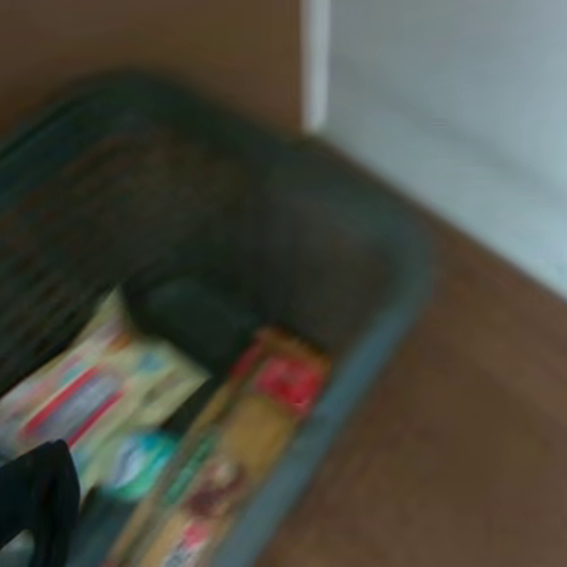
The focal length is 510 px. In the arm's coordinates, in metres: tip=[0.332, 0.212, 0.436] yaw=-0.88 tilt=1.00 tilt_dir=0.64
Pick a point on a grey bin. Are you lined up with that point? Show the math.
Grey bin: pixel (136, 183)
Going straight down, the gripper lands at: (293, 563)
Error right in the picture: about -0.155 m
Error up in the picture: about 0.288 m
Picture right, in the arm's axes = (cos(yaw), sin(yaw)) = (cos(-0.88), sin(-0.88)) = (0.637, -0.771)
Picture up, in the arm's axes = (-sin(yaw), cos(yaw)) = (0.771, 0.637)
Move = error right * picture right + error up * picture up = -0.155 * (0.637, -0.771) + 0.288 * (0.771, 0.637) = (0.123, 0.303) m
Goal = tip + move = (0.332, 0.212) + (0.123, 0.303) = (0.455, 0.515) m
Length of the move = sqrt(0.123^2 + 0.303^2) = 0.327 m
Lined up (within 0.02 m)? 0.327 >= 0.02, so no
